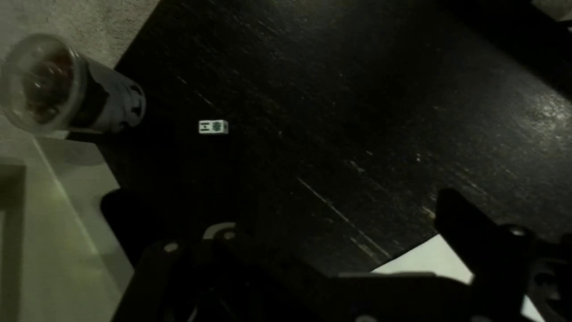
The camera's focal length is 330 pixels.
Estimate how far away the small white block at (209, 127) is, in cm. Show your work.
Real size ≈ 3.8 cm
Edge pixels: (198, 127), (228, 127)
Size in the image = 228 - 198 = 30 px
Depth = focal length · real size / size in the image = 330 · 3.8 / 30 = 41.8 cm
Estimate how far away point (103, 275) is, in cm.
34.4
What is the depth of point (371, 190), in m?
0.359
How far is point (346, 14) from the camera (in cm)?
37.8
